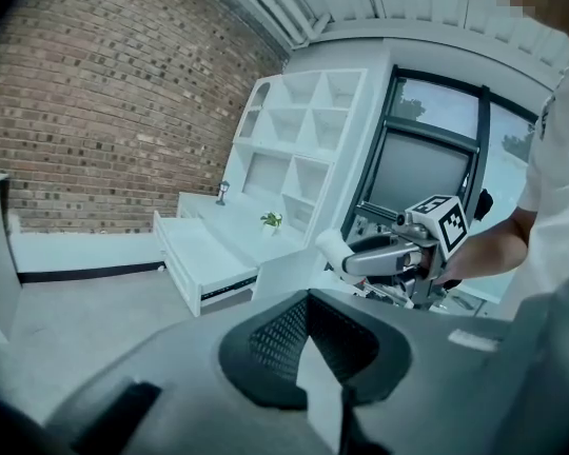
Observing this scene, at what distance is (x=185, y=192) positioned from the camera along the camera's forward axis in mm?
1320

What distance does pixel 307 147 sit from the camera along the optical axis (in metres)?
1.011

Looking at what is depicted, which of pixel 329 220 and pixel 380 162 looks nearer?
pixel 329 220

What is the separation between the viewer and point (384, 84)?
885 millimetres

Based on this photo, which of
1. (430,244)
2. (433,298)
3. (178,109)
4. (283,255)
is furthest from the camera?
(178,109)

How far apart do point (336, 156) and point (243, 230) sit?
669mm

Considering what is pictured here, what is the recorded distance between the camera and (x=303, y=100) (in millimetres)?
1138

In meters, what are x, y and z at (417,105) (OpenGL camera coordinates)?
(1.229, 1.135, -0.932)

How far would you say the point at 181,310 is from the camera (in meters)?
1.053

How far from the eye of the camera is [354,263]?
0.187 meters

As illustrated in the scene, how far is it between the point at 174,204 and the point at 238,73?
134.8cm

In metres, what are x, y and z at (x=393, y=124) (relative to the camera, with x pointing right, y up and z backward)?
(0.956, 0.911, -1.048)

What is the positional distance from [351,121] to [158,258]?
1889 mm

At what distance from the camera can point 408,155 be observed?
1.106 metres

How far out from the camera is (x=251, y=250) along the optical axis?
0.723 metres

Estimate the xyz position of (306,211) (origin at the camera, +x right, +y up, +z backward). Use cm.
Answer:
(16.9, 12.9, -123.4)

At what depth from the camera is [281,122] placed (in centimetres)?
124.1

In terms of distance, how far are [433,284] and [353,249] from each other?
14.8 cm

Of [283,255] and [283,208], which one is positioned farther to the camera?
[283,208]

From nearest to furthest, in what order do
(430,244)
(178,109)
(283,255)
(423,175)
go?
(430,244) < (283,255) < (178,109) < (423,175)

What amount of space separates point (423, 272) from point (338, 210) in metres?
0.978

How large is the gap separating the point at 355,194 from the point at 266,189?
832 mm

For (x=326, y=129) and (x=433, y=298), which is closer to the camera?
(x=433, y=298)
